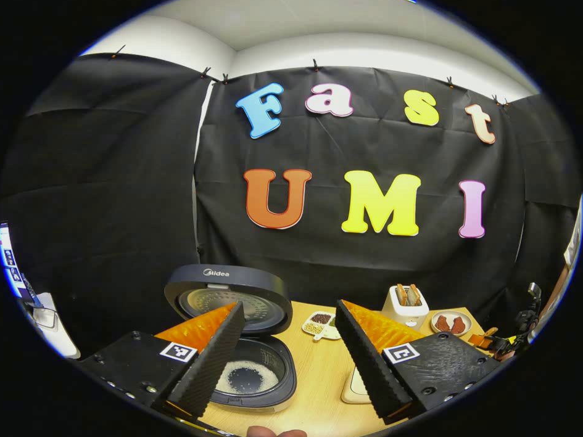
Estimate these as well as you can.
[request] Please report the distance between the lens and the spot at [284, 221]. Measure in centimeters.
[reply] 85.9
[request] What's the depth of the spot at [414, 346] in this frame? Measure in centimeters.
[reply] 5.8
[request] How much farther than the spot at [200, 284] is the spot at [342, 347] from the camera? Measure in centimeters.
[reply] 23.0
[request] how far away is the spot at [166, 255] from the camera in this shot
Measure in centimeters.
[reply] 80.3
[request] Distance of the spot at [166, 255] relative to the spot at [342, 347]? Measure in centimeters.
[reply] 87.1
